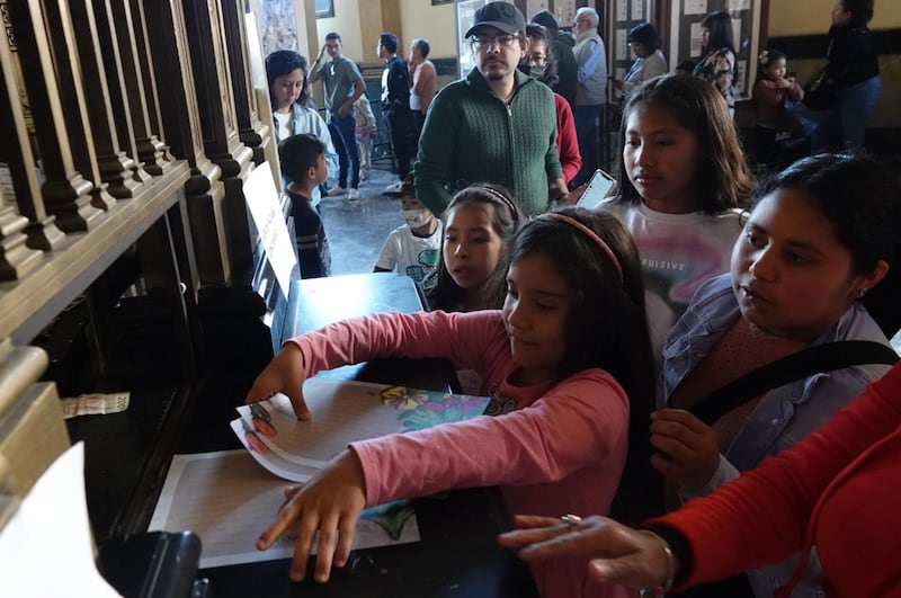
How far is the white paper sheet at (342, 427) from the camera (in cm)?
94.7
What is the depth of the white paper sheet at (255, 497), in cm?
79.5
